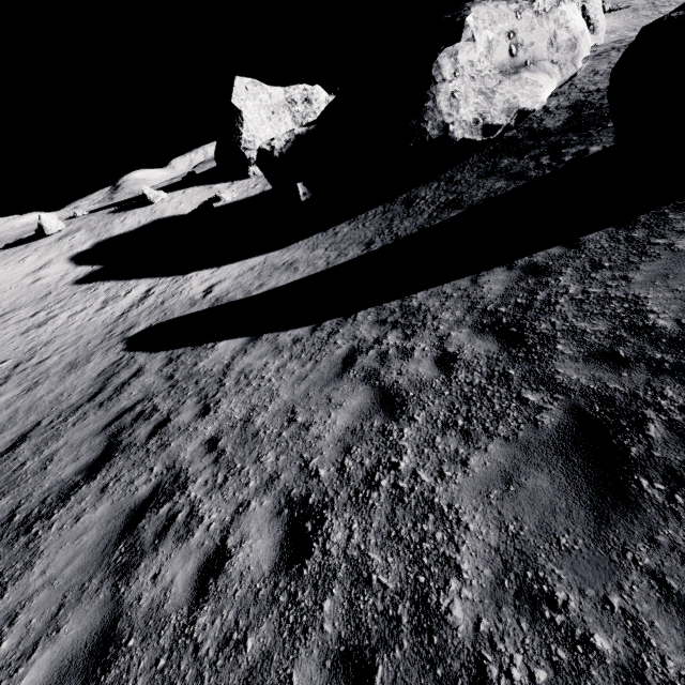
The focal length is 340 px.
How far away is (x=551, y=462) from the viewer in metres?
3.26

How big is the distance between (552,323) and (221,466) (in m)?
5.44

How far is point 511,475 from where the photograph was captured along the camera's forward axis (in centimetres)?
332

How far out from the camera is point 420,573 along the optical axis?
113 inches

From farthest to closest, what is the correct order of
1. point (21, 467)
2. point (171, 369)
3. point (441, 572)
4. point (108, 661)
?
point (171, 369)
point (21, 467)
point (108, 661)
point (441, 572)

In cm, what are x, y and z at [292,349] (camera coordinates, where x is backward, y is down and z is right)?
(-808, 16, -117)

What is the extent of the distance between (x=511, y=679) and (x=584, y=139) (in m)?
15.4

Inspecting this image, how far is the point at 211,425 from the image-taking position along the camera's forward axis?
6.38 m

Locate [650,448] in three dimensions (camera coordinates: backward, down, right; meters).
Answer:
(-3.00, 0.93, 2.69)

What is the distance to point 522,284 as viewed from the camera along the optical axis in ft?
21.0

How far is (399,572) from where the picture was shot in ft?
9.70

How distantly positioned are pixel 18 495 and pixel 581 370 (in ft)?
32.2

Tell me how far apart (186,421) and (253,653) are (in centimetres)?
476

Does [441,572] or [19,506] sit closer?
[441,572]

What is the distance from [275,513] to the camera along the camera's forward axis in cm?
406

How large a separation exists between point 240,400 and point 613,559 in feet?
19.4

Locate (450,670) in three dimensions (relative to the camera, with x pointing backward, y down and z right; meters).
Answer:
(-2.29, 2.19, 0.72)

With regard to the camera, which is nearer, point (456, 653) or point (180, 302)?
point (456, 653)

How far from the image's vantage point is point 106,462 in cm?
654

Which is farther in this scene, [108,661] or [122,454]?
[122,454]

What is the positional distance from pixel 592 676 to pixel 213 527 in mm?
3797

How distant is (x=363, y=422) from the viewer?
4.88 meters

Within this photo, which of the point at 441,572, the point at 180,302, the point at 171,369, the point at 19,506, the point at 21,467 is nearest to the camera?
the point at 441,572
